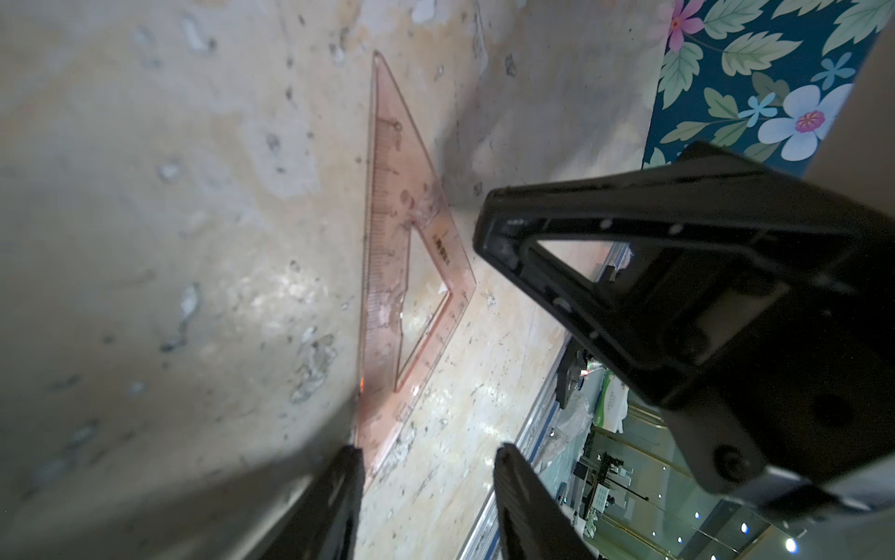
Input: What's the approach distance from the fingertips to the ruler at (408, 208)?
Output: around 2.6 centimetres
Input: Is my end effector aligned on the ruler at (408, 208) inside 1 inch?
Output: no
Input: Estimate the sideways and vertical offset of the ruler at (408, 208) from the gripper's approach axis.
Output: left by 0.7 centimetres and up by 6.5 centimetres
